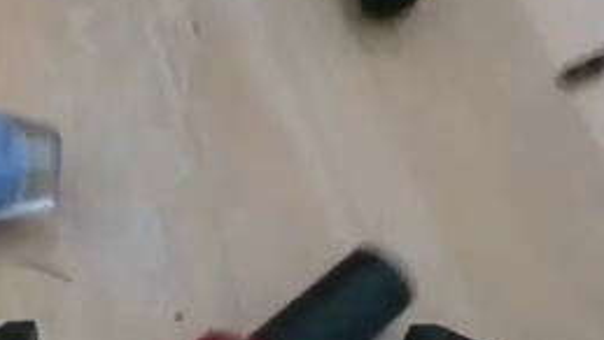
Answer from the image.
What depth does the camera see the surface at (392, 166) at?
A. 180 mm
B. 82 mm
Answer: A
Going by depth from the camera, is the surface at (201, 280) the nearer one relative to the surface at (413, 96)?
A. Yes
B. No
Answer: A
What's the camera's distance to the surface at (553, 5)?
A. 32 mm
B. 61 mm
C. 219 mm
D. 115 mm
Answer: C
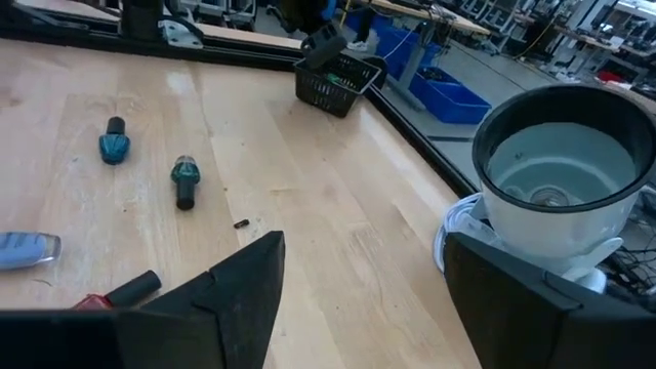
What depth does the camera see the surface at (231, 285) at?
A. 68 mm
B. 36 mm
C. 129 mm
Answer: A
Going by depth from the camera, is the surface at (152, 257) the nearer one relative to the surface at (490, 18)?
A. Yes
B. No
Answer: A
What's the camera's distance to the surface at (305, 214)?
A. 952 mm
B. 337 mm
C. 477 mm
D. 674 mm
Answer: B
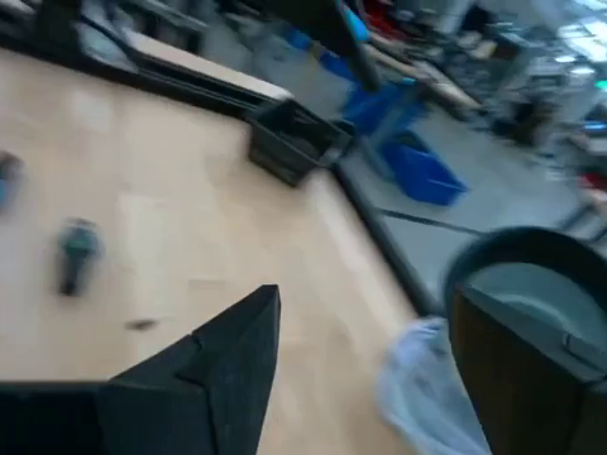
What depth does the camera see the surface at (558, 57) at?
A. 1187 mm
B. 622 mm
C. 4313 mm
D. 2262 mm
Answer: C
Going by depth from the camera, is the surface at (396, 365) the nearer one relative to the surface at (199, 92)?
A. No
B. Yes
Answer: B
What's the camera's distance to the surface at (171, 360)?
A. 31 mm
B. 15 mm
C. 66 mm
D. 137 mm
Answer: C
